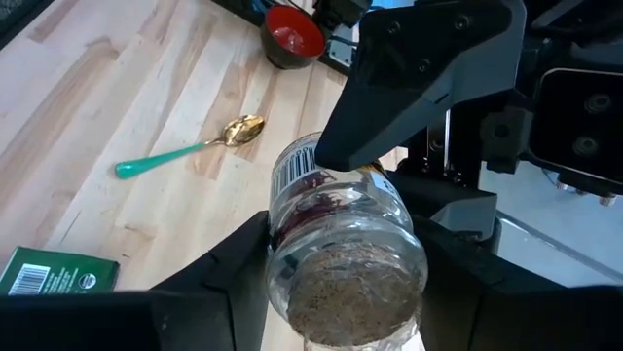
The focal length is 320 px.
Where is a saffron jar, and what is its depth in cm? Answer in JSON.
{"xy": [340, 243], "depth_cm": 6.9}
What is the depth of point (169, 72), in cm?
45.4
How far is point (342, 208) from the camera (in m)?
0.076
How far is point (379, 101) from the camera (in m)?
0.098
